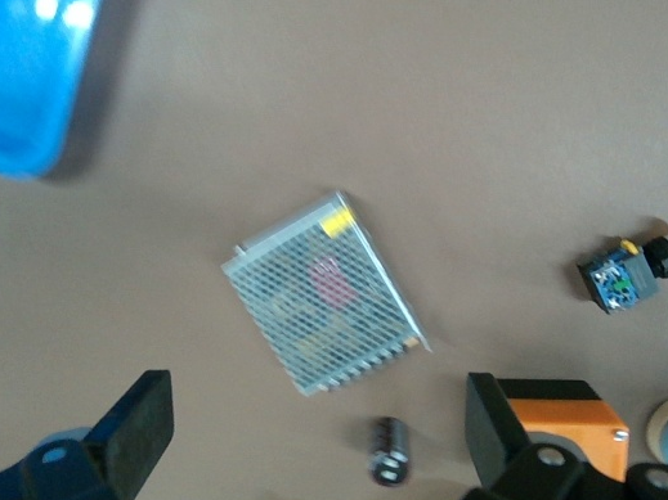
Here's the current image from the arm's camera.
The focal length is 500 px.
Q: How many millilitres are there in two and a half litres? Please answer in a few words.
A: 2,500 millilitres.
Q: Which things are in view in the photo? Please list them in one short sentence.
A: In view are a blue plastic container, a perforated metal case, a dark cylindrical component, a small blue part with yellow and black pieces, an orange and black object, a pale round object at the edge, and the dark gripper fingers.
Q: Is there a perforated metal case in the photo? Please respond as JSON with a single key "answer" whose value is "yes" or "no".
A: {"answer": "yes"}
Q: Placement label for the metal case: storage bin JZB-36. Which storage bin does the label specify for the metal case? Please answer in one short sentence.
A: The label specifies storage bin JZB-36.
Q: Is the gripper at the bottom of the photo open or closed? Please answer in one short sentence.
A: The gripper is open.
Q: The capacitor at pixel (388, 451): how long? Use cm.
A: about 5.1 cm
Q: How much is the width of the capacitor at pixel (388, 451)? Use cm.
A: about 2.8 cm
